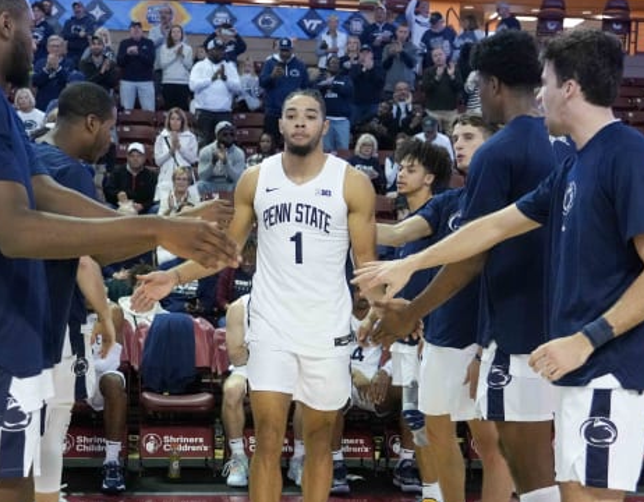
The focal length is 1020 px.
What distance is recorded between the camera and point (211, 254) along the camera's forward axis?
254 centimetres

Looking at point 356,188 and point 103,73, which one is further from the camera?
point 103,73

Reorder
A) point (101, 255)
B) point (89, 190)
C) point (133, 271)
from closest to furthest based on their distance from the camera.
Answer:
point (101, 255) → point (89, 190) → point (133, 271)

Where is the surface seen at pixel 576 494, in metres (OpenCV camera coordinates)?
(0.76, 0.72, 3.04)

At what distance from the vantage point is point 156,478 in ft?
23.0

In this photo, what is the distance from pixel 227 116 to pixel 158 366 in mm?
6630

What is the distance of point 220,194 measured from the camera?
1143cm

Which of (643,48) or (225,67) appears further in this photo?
(643,48)

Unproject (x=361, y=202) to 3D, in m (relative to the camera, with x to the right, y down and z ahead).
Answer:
(0.18, -0.21, 4.54)

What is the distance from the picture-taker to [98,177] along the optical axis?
1134 centimetres

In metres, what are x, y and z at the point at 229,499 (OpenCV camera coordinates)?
(-0.59, 1.58, 6.39)

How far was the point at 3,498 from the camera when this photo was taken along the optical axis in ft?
8.21

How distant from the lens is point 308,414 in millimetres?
4534

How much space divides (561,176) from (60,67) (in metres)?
10.5

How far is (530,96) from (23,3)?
231cm

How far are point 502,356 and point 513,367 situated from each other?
0.27ft

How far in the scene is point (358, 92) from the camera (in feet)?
46.2

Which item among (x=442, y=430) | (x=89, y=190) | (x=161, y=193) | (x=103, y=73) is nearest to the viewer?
(x=89, y=190)

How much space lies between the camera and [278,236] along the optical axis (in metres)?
4.53

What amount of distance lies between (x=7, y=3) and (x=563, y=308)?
5.94 ft

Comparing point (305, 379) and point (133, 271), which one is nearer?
point (305, 379)

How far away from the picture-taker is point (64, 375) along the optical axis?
14.6 ft

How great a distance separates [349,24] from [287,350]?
1213cm
